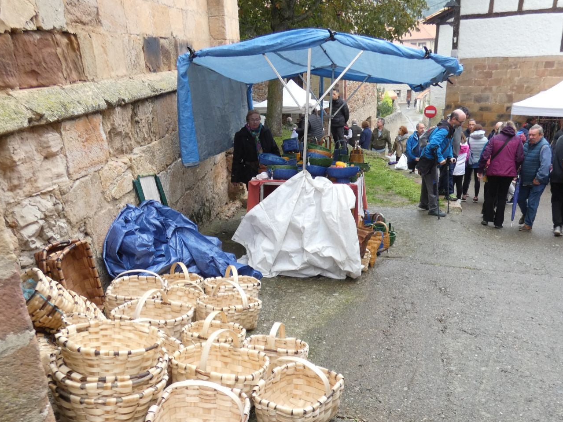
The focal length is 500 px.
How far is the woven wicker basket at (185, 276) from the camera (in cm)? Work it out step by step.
Opposite edges: (161, 275), (203, 279)
True size ≈ 33.1 cm
Apparent size = √((203 − 161)² + (279 − 275)²) = 42 px
Distance = focal length × true size ÷ apparent size = 500 × 33.1 ÷ 42 = 394.0 cm
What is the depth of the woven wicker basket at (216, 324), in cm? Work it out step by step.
Opposite edges: (182, 329), (245, 331)
True size ≈ 37.6 cm
Apparent size = √((245 − 182)² + (331 − 329)²) = 63 px
Distance = focal length × true size ÷ apparent size = 500 × 37.6 ÷ 63 = 298.4 cm
